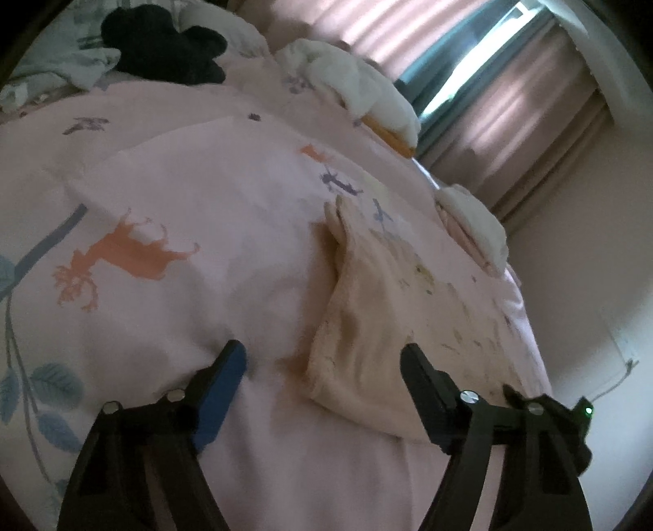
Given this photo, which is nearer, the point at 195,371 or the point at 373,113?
the point at 195,371

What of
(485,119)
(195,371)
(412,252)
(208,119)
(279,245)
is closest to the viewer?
(195,371)

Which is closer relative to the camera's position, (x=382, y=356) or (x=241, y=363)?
(x=241, y=363)

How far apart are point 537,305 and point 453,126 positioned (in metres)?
1.182

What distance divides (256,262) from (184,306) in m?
0.061

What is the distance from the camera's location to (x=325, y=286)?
0.188 m

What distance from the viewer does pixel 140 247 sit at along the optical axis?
11.0 centimetres

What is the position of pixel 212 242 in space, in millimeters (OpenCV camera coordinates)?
(-72, -18, 147)

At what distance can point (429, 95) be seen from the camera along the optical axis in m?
1.063

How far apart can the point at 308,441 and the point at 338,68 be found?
2.510 feet

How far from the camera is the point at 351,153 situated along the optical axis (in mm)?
541

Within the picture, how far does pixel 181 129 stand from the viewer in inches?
8.13

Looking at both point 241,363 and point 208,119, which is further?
point 208,119

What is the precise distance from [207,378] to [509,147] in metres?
1.768

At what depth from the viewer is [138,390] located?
0.072 meters

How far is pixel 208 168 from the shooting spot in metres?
0.195

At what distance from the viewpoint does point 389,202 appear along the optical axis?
1.559 ft

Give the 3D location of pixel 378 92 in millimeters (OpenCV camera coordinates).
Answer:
(150, -517, 580)

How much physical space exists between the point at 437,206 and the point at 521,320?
1.794 feet

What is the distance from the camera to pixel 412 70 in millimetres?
1024

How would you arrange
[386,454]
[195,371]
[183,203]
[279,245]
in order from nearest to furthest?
[195,371]
[386,454]
[183,203]
[279,245]

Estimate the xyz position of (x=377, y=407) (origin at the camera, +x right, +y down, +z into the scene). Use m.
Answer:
(0.029, 0.078, 0.127)

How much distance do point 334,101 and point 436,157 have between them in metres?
0.969
